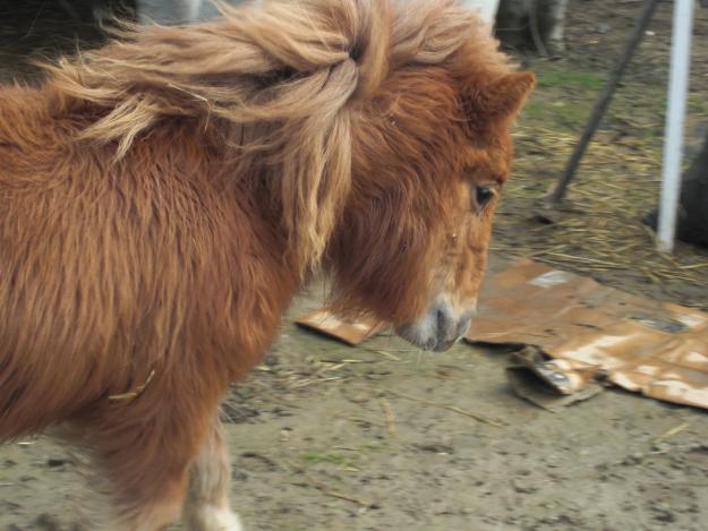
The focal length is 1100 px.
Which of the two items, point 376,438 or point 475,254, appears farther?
point 376,438

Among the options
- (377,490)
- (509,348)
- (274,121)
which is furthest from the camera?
(509,348)

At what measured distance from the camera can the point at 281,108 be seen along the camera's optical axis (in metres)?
2.60

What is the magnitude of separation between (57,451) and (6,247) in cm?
145

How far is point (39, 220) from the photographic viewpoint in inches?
95.7

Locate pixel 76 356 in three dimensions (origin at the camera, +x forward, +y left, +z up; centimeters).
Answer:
(245, 62, -20)

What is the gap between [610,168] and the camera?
617 centimetres

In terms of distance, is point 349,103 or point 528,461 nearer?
point 349,103

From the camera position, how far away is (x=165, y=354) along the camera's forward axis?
2.52 meters

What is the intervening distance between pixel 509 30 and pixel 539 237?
2825 mm

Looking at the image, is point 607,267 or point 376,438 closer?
point 376,438

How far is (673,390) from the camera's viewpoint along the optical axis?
409 cm

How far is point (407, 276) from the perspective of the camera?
2.89m

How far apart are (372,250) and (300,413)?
126 cm

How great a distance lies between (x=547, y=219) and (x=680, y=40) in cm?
106

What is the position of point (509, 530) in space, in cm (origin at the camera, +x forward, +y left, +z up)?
(334, -47, -81)

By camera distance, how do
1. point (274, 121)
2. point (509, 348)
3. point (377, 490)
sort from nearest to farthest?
point (274, 121), point (377, 490), point (509, 348)

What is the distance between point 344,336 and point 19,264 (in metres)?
2.16

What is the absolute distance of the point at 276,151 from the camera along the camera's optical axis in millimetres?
2648

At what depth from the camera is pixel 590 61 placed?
7.80m

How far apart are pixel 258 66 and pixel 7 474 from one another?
170cm

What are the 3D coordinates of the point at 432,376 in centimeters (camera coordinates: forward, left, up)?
(423, -30, -43)

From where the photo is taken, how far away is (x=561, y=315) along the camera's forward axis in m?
4.57
